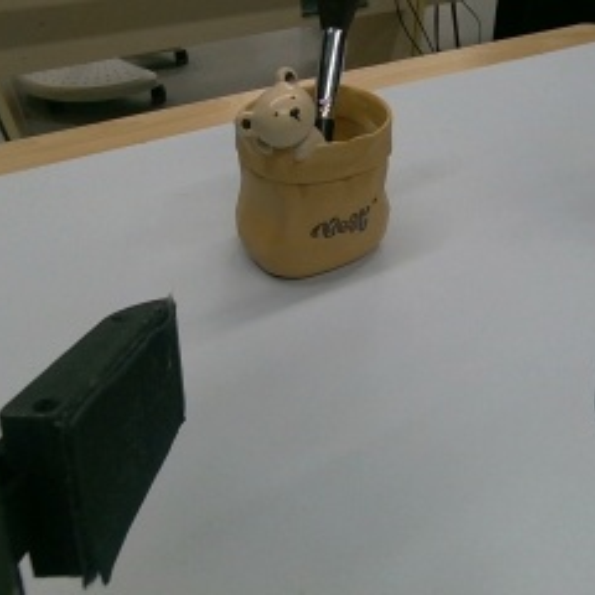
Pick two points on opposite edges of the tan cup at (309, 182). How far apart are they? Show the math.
Real size ≈ 7.2 cm
Edges: (241, 182), (383, 182)
Size in pixels = 383 - 241 = 142 px
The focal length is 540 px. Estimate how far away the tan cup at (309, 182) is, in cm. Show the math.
Distance from the camera = focal length · real size / size in pixels = 540 · 7.2 / 142 = 27.4 cm
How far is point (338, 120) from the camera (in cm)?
30.0
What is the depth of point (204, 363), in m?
0.253
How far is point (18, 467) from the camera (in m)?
0.063
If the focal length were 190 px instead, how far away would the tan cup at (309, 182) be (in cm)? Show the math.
Distance from the camera = focal length · real size / size in pixels = 190 · 7.2 / 142 = 9.6 cm
